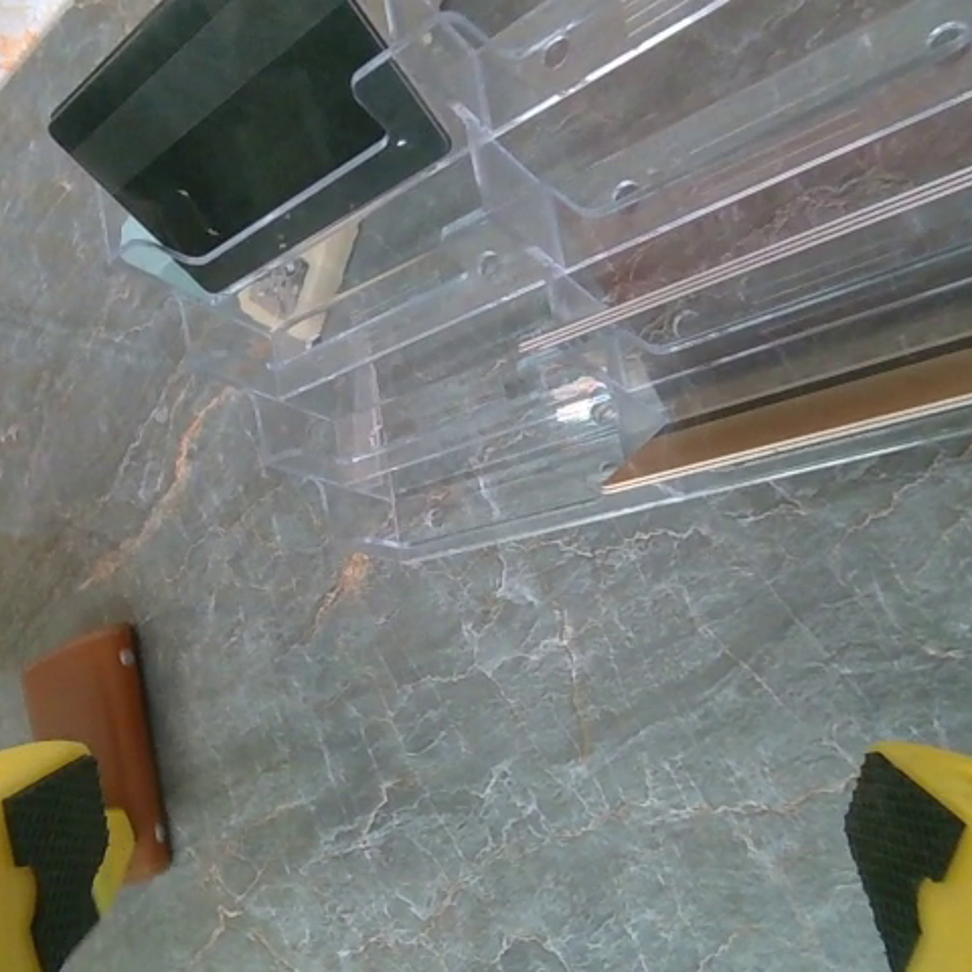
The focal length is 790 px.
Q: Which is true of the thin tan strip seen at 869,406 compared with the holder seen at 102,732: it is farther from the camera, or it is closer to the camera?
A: Closer
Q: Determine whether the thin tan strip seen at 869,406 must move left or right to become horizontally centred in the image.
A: Left
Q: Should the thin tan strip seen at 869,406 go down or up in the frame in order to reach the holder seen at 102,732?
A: Down
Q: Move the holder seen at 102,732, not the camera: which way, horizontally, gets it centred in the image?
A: Right
